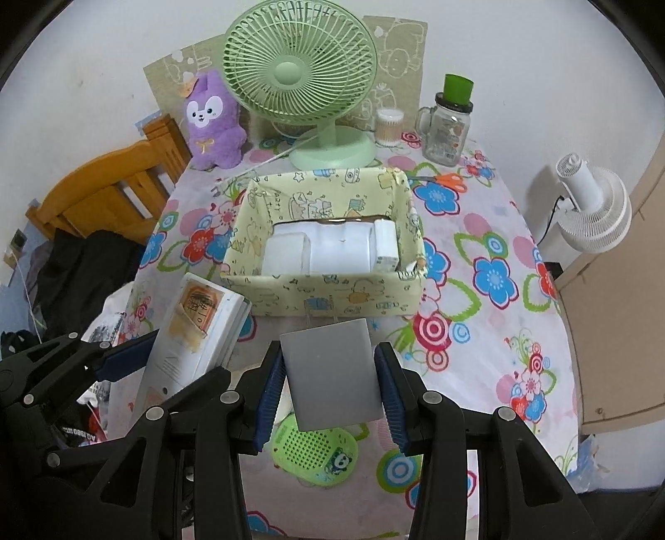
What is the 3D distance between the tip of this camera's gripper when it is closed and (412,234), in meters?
0.169

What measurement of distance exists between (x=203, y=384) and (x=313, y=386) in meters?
0.055

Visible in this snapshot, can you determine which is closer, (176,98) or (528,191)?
(176,98)

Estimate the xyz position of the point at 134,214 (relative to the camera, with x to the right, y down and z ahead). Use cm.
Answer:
(-66.8, -23.6, 66.1)

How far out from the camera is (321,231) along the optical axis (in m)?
0.363

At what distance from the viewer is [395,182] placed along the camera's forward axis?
29.6 centimetres

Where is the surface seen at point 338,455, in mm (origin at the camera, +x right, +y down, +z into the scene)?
(8, 180, 226)

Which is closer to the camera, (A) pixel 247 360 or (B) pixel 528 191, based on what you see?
(A) pixel 247 360

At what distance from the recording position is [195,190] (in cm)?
45.5

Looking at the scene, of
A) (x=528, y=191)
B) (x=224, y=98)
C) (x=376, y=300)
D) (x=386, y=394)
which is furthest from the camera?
(x=528, y=191)

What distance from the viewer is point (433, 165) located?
1.444ft

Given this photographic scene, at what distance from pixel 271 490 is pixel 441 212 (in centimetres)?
45.9

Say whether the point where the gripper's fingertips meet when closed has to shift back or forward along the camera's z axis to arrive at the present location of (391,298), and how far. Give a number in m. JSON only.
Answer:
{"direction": "forward", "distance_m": 0.118}

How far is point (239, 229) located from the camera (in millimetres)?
262

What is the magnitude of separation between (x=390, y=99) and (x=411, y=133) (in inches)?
3.93

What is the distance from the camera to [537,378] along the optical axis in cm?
24.3

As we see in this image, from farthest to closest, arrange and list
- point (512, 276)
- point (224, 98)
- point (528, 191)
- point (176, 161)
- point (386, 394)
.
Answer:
point (528, 191) → point (176, 161) → point (224, 98) → point (512, 276) → point (386, 394)

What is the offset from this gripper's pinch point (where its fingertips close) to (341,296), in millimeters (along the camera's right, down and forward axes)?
(9, -24, 116)

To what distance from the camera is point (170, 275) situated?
0.358 m

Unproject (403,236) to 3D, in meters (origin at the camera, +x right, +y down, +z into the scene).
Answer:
(0.082, -0.053, 0.276)

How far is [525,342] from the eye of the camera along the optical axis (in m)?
0.268

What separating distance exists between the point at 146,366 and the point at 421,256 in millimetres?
234

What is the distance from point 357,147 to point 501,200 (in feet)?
0.980

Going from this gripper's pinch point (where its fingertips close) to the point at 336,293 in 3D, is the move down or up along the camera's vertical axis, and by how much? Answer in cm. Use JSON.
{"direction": "up", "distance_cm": 2.8}

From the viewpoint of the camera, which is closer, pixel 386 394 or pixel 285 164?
pixel 386 394

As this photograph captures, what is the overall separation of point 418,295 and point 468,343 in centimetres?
11.0

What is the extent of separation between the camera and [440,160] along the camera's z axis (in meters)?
0.429
